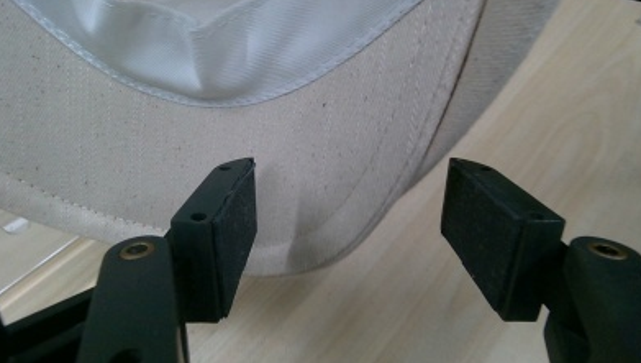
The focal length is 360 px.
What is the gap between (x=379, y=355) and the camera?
16.1cm

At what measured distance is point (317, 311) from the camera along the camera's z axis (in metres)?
0.175

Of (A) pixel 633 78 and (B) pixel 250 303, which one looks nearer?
(B) pixel 250 303

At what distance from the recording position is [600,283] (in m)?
0.057

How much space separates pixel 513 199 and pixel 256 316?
0.452 ft

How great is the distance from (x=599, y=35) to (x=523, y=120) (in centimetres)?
13.1

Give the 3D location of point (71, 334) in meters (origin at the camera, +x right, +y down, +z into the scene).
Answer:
(-0.046, 0.028, 0.065)

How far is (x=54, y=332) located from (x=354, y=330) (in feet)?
0.424

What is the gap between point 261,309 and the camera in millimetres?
178

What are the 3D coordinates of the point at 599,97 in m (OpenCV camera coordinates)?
(0.196, -0.059, 0.245)

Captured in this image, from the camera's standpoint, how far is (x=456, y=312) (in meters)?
0.168

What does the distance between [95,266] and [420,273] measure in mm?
178

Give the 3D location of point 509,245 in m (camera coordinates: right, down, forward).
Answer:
(0.041, 0.014, 0.075)

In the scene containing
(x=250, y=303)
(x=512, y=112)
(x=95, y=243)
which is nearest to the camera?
(x=250, y=303)

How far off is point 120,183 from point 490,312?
7.39 inches

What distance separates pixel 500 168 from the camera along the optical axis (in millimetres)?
216

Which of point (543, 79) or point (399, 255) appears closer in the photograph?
point (399, 255)

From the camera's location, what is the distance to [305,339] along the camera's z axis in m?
0.168

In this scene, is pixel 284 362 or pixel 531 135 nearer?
pixel 284 362

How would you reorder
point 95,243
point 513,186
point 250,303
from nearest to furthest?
point 513,186 → point 250,303 → point 95,243

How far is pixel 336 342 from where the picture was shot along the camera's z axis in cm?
16.6

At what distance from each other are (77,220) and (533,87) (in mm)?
300

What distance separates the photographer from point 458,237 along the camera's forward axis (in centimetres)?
9.9
